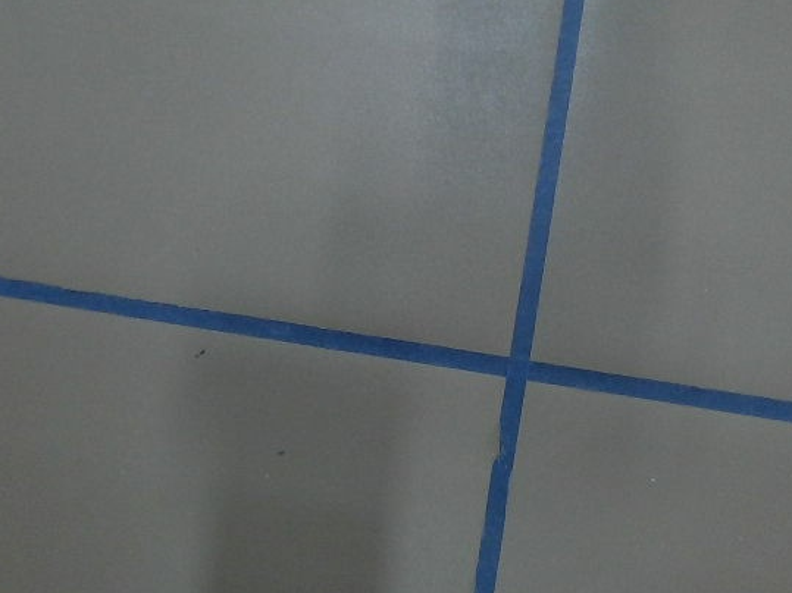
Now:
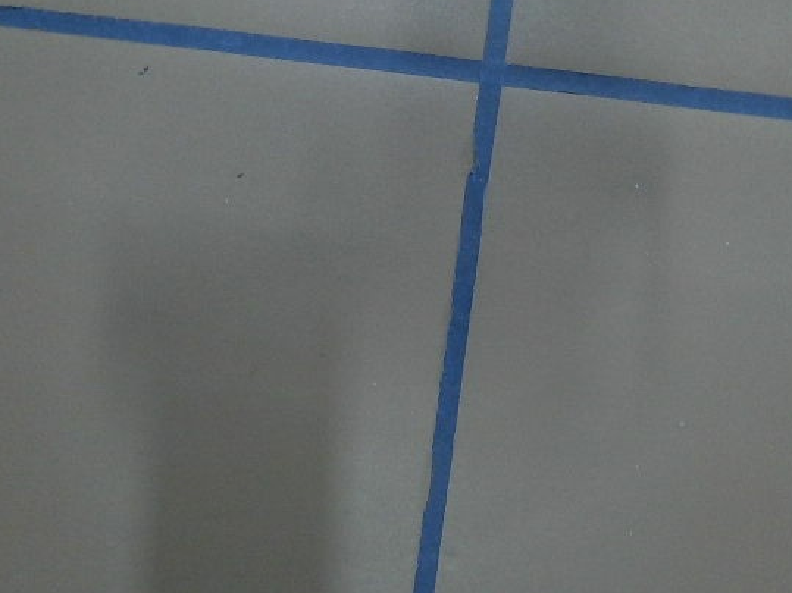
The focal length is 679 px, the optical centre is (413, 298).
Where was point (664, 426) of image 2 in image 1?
out of view
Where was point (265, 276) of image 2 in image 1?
[298, 550]
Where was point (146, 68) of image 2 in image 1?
[202, 351]
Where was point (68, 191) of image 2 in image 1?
[122, 460]
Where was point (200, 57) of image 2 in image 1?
[252, 344]
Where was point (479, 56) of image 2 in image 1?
[506, 353]
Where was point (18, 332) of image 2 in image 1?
[63, 592]
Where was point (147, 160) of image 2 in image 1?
[197, 435]
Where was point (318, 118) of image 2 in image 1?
[356, 403]
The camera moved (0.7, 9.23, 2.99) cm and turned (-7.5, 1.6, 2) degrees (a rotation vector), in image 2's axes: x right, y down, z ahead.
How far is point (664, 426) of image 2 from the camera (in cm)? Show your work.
In image 1: out of view, so can't triangulate
Depth by eye ≈ 31.9 cm
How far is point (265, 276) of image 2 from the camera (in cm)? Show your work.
In image 1: (298, 550)
Lens distortion: small
Without the rotation = (298, 550) rotated by (7.5, -1.6, -2) degrees = (290, 458)
Shift in y = 458 − 276 = 182 px
Pixels from centre = 458 − 298 = 160 px
Depth = (focal length × move down − pixels from centre × move ahead) ÷ shift = (679 × 9.23 − 160 × 2.99) ÷ 182 = (6267.17 − 478.4) ÷ 182 = 5788.77 ÷ 182 = 31.8 cm
